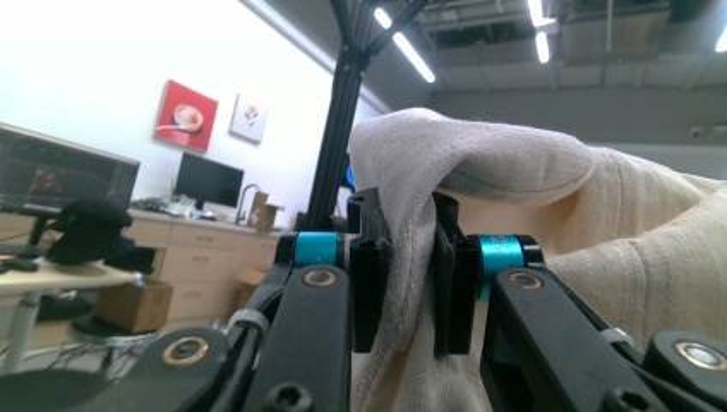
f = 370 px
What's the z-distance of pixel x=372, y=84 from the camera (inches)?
191.4 inches.
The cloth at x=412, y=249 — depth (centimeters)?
9.1 centimeters.
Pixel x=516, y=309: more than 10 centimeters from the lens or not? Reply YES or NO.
NO.
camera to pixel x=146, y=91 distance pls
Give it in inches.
114.3 inches.
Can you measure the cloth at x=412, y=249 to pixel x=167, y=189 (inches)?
133.2 inches.
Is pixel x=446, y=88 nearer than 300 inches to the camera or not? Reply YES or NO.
YES.
